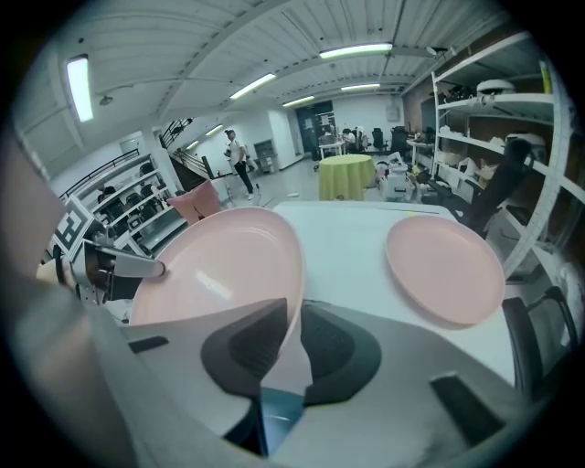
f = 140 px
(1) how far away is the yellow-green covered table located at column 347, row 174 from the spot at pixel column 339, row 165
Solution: 4.6 in
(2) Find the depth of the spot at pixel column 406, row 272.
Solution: 7.6 in
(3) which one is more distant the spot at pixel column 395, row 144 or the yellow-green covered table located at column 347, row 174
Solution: The spot at pixel column 395, row 144
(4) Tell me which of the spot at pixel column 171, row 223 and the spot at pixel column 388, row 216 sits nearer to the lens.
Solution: The spot at pixel column 388, row 216
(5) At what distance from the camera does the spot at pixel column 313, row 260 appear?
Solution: 10.9 in
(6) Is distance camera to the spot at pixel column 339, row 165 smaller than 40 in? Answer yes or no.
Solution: No
